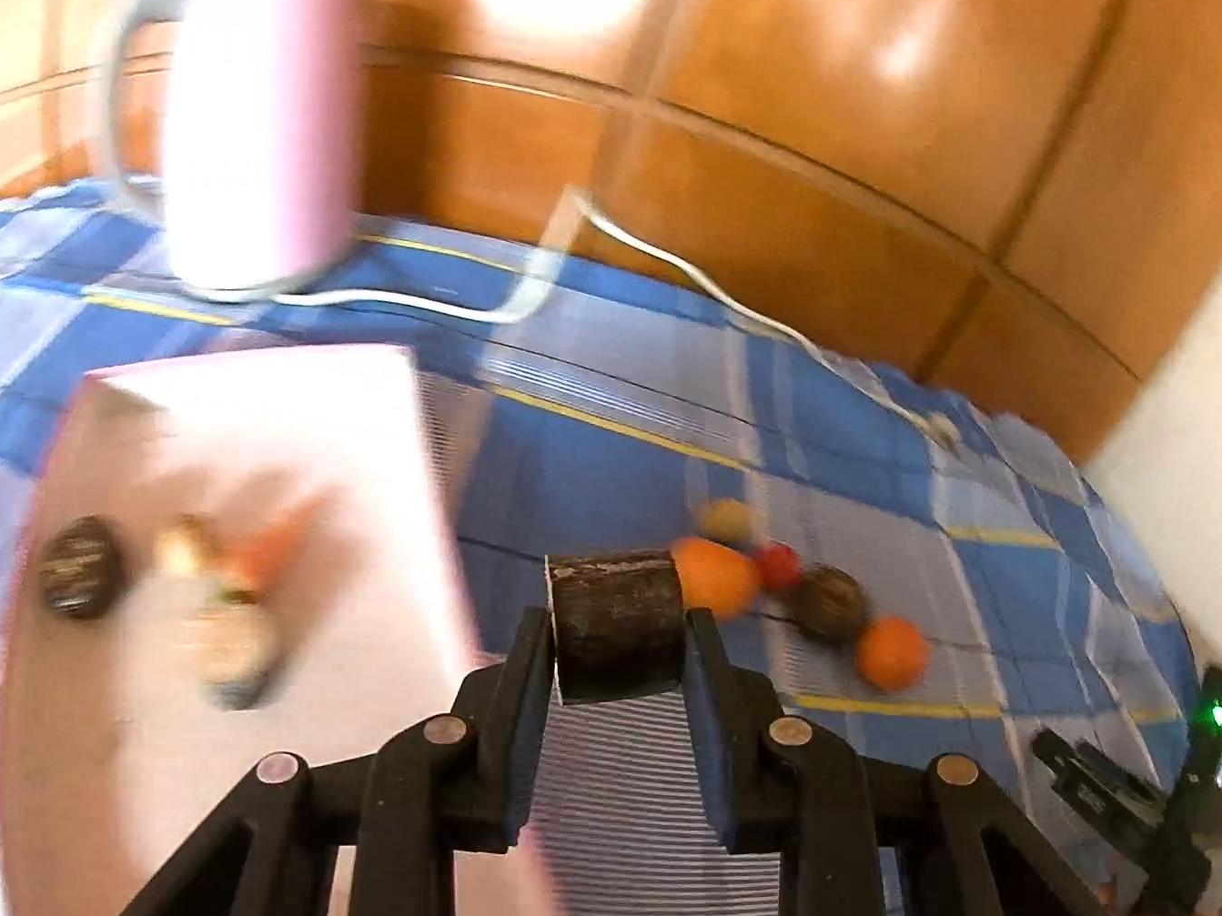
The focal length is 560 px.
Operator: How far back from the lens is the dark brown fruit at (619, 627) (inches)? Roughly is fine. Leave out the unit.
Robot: 4
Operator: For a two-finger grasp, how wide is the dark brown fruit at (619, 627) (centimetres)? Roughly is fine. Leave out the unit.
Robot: 3
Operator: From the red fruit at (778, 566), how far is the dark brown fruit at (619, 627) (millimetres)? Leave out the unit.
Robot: 175
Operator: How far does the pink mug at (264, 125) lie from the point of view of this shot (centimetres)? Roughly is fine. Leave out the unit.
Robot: 24
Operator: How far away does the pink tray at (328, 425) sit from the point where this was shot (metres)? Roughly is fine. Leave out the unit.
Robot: 0.25
